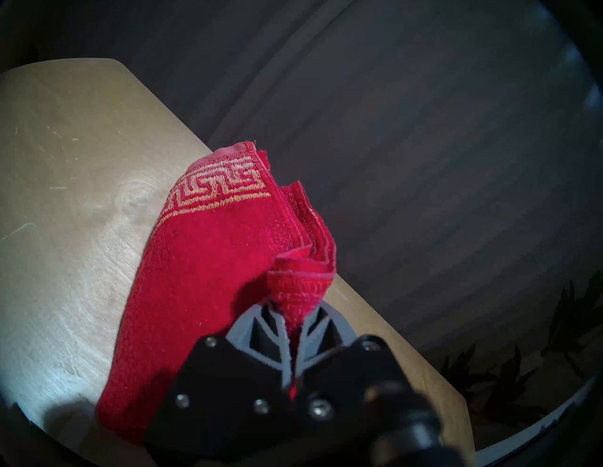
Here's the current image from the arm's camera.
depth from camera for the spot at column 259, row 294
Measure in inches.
About 5.4 in

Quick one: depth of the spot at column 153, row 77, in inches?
About 31.8 in

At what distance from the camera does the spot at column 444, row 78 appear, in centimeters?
About 66.1 cm

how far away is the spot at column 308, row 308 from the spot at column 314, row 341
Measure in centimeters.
About 1.6 cm

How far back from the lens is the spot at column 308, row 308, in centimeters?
About 10.1 cm

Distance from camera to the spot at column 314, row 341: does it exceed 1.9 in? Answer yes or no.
Yes

